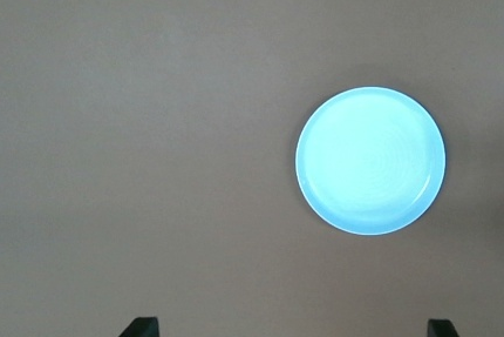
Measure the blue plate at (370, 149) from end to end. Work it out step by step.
Physical size ≈ 18.7 cm
Endpoints: (295, 160), (444, 160)
Size in the image = 444 - 295 = 149 px
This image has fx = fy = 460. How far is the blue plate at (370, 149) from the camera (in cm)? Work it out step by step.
Depth = focal length · physical size / size in the image = 460 · 18.7 / 149 = 57.7 cm
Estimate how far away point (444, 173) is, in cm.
58.5
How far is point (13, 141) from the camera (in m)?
0.604
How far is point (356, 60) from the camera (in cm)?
56.9
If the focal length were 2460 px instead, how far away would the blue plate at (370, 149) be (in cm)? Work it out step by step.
Depth = focal length · physical size / size in the image = 2460 · 18.7 / 149 = 308.7 cm
